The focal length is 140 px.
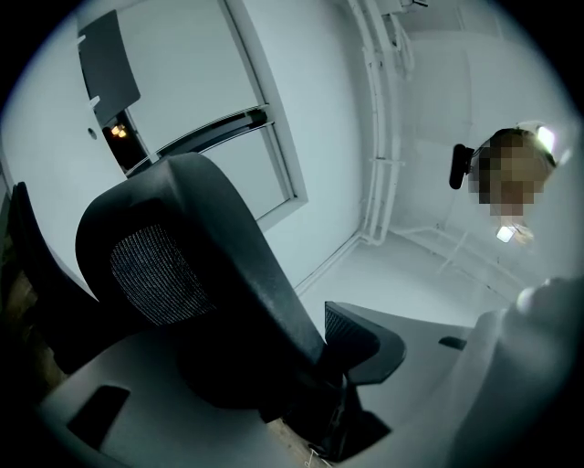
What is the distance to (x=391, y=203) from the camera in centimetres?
150.5

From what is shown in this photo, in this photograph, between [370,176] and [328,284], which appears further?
[328,284]

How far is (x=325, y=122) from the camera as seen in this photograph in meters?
0.97

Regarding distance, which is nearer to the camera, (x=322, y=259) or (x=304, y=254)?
(x=304, y=254)

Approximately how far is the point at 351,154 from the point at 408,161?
1.04 metres

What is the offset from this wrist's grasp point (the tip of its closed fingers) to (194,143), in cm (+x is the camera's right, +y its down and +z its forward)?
(-63.3, -64.7, 58.1)

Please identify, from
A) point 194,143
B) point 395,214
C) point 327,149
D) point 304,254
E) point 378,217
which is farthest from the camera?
point 395,214

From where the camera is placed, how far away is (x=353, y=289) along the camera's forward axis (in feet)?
5.97

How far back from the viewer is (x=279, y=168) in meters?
1.12

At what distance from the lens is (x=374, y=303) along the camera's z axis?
5.302 feet

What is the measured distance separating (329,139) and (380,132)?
0.61 m

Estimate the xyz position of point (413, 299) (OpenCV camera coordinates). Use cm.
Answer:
(171.9, 89.6, 147.0)

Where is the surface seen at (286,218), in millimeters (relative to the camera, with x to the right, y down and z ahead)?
(-46, -148, 1147)

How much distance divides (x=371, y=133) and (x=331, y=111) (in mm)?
678

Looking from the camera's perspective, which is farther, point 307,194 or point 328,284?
point 328,284

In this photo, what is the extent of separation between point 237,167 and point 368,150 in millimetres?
1544

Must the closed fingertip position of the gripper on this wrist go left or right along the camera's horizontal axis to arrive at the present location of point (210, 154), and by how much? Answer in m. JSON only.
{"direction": "left", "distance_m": 0.548}

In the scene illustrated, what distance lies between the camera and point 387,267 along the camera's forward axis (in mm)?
1908

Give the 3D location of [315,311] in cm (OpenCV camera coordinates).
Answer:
(32.1, 102.4, 172.7)

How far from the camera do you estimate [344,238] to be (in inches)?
78.89

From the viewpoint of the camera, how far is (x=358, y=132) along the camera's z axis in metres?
1.25

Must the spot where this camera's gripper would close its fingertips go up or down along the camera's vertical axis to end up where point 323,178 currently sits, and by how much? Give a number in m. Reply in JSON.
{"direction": "up", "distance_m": 0.589}

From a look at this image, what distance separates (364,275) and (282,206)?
1613 millimetres

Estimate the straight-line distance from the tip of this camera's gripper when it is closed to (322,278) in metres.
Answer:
2.00

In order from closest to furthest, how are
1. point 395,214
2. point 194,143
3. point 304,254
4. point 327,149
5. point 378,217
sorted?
point 194,143, point 327,149, point 304,254, point 378,217, point 395,214

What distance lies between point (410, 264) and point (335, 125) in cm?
226.4

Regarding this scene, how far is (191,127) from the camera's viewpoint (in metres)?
0.59
